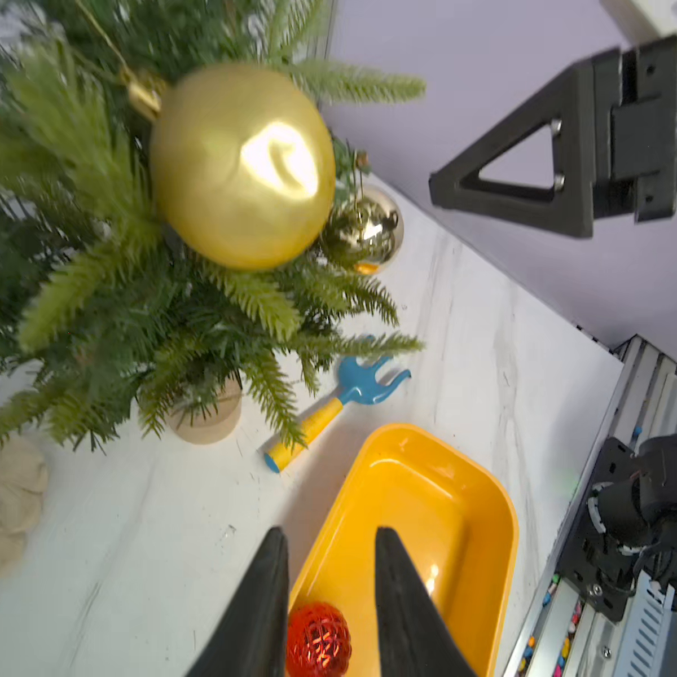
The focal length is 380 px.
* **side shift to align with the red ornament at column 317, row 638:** Left 0.6 inches
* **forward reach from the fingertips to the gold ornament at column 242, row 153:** 1.8 inches
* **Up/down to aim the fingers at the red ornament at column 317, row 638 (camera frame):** Down
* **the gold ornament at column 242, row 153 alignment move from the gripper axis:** Left 1.0 inches, up 3.2 inches
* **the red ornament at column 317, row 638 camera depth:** 11.9 inches
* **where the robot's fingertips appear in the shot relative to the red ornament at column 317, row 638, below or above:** Above
